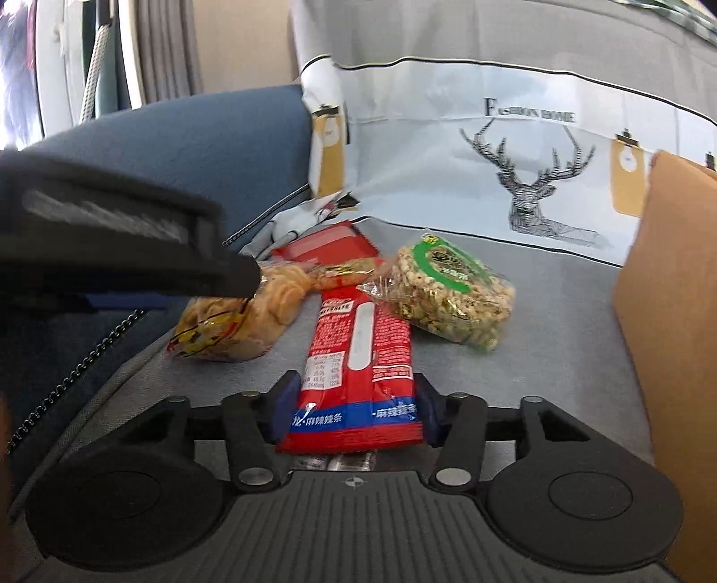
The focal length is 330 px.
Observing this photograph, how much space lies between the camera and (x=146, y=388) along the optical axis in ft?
0.598

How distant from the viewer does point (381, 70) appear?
0.399 m

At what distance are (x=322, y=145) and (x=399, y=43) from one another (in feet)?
0.698

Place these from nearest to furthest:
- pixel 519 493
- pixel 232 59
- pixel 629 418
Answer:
pixel 519 493
pixel 629 418
pixel 232 59

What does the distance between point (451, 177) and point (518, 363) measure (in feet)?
0.938

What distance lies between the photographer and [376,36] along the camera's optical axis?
14.93 inches

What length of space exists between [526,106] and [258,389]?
45.1cm

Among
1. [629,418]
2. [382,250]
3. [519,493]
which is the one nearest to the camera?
[519,493]

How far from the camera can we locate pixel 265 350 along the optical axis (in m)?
0.205

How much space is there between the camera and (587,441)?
0.202ft

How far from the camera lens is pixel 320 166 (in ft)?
1.215

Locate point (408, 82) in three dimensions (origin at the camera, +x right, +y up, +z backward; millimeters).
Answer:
(75, 308, -393)

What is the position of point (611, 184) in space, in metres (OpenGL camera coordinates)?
(0.336, 0.154, -0.323)

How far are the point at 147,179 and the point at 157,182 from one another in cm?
1.0

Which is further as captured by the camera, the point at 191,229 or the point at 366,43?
the point at 366,43

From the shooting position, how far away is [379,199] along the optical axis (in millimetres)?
415

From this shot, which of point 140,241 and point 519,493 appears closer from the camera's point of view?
point 519,493

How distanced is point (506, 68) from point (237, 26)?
0.676 meters

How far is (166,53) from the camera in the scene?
54.5cm

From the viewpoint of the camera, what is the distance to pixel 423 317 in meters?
0.187

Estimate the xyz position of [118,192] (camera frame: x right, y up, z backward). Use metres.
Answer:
(-0.060, 0.028, -0.065)

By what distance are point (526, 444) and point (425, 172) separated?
1.302 ft

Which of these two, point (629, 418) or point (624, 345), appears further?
point (624, 345)
